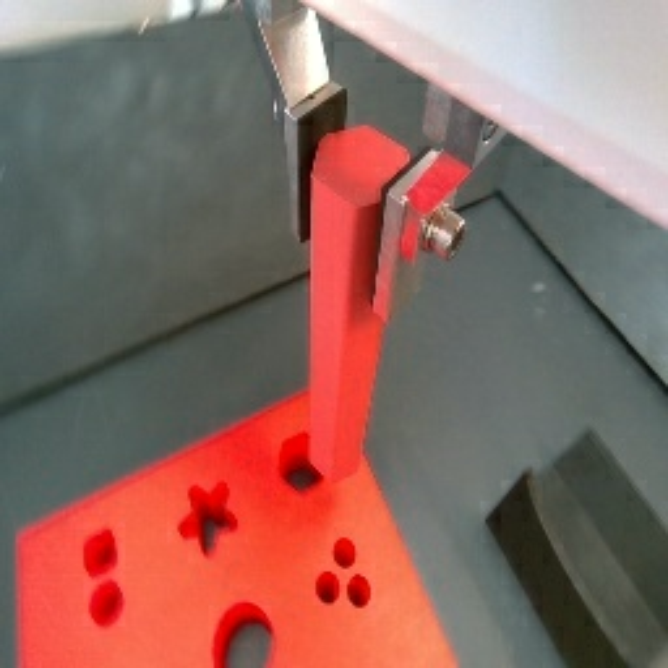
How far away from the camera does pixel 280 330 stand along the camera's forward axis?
0.414 m

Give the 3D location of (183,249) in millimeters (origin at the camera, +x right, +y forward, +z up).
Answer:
(-137, 392, 63)

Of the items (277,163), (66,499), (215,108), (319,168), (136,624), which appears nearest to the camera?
(319,168)

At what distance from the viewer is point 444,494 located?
0.344 meters

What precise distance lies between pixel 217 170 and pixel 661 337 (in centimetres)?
45.5

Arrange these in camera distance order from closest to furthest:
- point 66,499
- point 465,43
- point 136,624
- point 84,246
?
point 465,43 → point 136,624 → point 66,499 → point 84,246

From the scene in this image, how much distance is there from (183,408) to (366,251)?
282mm

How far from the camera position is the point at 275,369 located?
392mm

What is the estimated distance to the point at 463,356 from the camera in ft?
1.354

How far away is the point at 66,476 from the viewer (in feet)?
1.089

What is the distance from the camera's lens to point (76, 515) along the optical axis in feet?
0.884

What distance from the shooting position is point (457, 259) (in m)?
0.478

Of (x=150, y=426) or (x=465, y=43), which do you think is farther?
(x=150, y=426)

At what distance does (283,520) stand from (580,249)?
404 mm

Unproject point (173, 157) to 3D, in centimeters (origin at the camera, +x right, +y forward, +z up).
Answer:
(-14.2, 37.8, 12.5)

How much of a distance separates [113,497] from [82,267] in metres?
0.169

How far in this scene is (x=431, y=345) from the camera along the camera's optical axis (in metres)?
0.416

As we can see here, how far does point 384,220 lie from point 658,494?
15.12 inches

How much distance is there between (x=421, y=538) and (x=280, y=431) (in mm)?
131

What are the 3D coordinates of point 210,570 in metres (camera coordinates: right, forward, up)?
(-0.074, 0.259, -0.112)

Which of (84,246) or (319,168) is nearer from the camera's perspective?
(319,168)

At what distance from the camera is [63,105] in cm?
34.1
